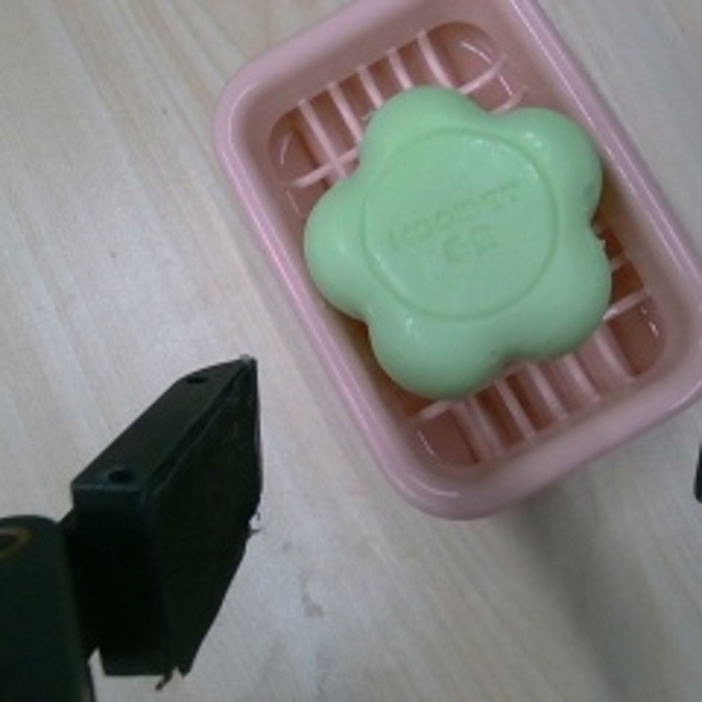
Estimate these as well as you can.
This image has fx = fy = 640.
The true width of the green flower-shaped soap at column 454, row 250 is 6.1 centimeters.
